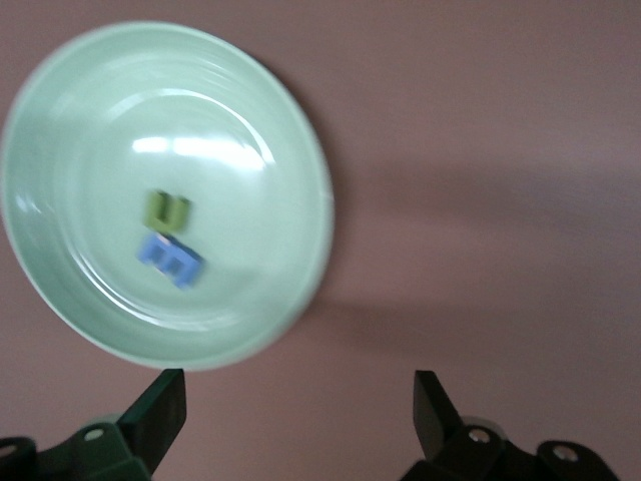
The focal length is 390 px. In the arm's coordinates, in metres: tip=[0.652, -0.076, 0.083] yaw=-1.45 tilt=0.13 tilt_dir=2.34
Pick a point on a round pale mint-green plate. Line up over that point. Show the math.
Round pale mint-green plate: pixel (143, 107)
Going straight down, the gripper lands at: (322, 317)
Error right in the image ≈ -0.105 m
Error up in the image ≈ 0.133 m
Image right, in the arm's axes = (cos(yaw), sin(yaw)) = (cos(-1.45), sin(-1.45)) = (0.121, -0.993)
Image up, in the arm's axes = (-sin(yaw), cos(yaw)) = (0.993, 0.121)
Move = error right × image right + error up × image up = -0.105 × (0.121, -0.993) + 0.133 × (0.993, 0.121) = (0.119, 0.120) m
Target = tip + move = (0.652, -0.076) + (0.119, 0.120) = (0.771, 0.044) m
Length of the move = √(0.119² + 0.120²) = 0.169 m
Lined up already (within 0.02 m)? 0.169 ≥ 0.02, so no
